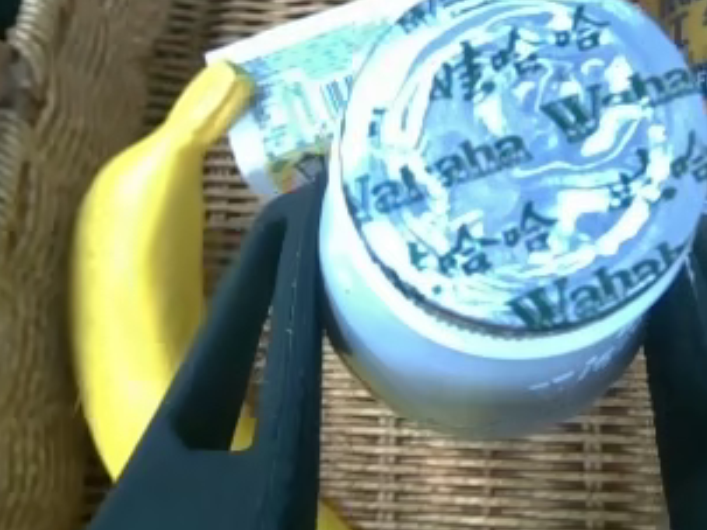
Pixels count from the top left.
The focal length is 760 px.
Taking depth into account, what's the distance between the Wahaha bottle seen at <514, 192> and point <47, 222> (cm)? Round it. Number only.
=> 16
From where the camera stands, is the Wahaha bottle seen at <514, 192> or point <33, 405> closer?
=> Wahaha bottle seen at <514, 192>
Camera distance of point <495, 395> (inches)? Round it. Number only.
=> 3
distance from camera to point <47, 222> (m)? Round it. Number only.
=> 0.20
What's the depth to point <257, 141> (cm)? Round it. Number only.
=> 20
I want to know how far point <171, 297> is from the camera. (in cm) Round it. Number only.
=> 20
